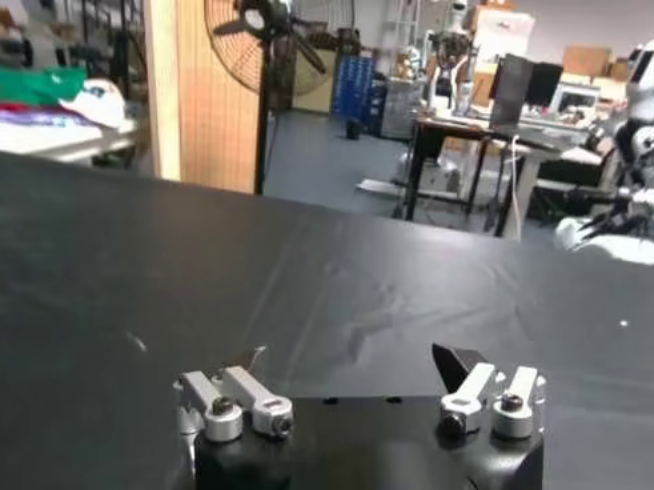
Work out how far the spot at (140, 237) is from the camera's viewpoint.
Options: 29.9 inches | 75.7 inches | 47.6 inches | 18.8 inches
18.8 inches

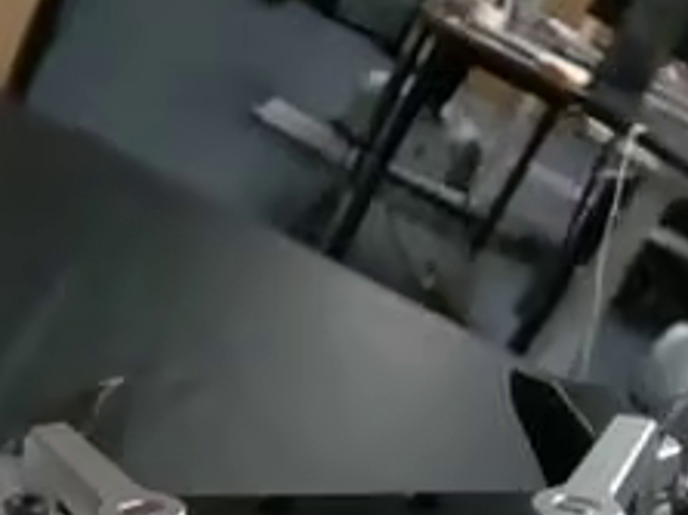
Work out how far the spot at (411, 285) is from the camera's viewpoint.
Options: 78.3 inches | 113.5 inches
113.5 inches

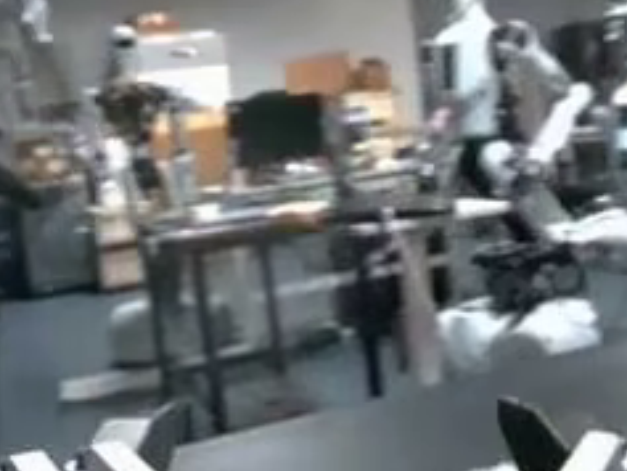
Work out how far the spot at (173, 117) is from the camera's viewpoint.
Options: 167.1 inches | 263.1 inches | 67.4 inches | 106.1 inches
167.1 inches

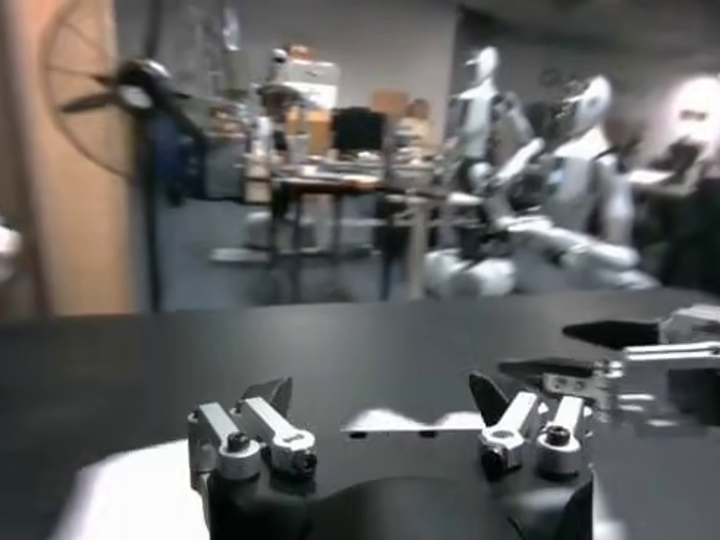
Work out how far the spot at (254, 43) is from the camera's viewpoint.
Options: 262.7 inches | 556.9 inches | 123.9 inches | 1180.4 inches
262.7 inches

